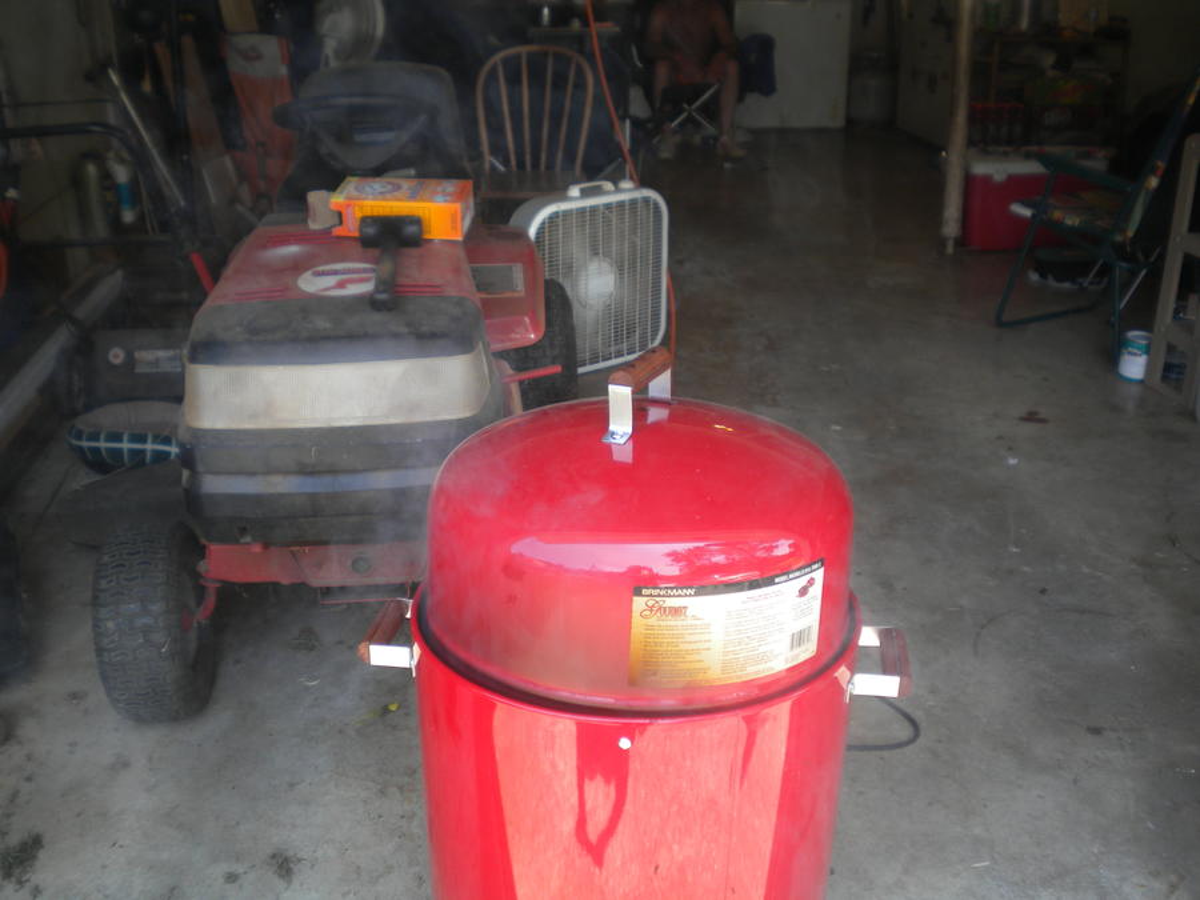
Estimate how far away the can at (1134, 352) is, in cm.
360.7
